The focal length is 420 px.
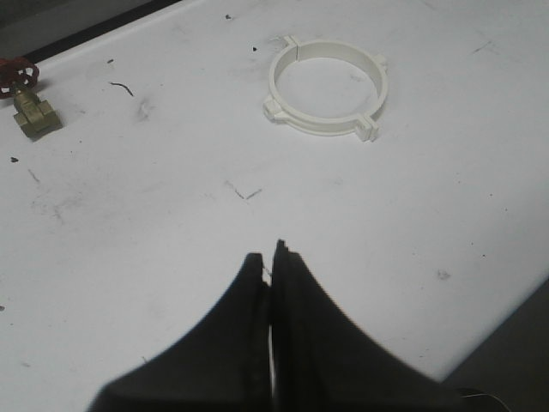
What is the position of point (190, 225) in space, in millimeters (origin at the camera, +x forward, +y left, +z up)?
(369, 75, -34)

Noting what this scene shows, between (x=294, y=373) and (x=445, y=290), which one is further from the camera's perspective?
(x=445, y=290)

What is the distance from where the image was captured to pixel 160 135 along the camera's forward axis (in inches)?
16.57

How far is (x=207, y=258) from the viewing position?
35.3cm

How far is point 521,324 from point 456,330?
0.05 m

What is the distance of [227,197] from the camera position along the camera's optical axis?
15.10 inches

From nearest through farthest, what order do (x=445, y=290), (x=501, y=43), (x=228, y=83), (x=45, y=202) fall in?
(x=445, y=290), (x=45, y=202), (x=228, y=83), (x=501, y=43)

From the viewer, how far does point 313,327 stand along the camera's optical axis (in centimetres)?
8.0

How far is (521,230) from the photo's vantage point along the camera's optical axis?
0.37m

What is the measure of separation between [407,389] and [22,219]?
39.4 centimetres

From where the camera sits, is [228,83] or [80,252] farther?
[228,83]

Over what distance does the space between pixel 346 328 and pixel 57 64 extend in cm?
49.2

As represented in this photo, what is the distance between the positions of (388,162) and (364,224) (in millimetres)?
72

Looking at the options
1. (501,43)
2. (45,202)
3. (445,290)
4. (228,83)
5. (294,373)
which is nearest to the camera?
(294,373)

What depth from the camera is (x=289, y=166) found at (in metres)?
0.40

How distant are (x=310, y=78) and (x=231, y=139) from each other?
11.7cm

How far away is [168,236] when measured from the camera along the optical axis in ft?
1.20

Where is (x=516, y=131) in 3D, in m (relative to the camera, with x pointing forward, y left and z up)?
(0.423, -0.241, 0.055)

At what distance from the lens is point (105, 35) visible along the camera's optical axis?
0.49 m

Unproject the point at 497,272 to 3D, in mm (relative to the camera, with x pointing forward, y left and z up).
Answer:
(346, -182, -70)

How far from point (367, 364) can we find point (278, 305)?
0.04m

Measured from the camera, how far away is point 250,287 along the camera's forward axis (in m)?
0.10
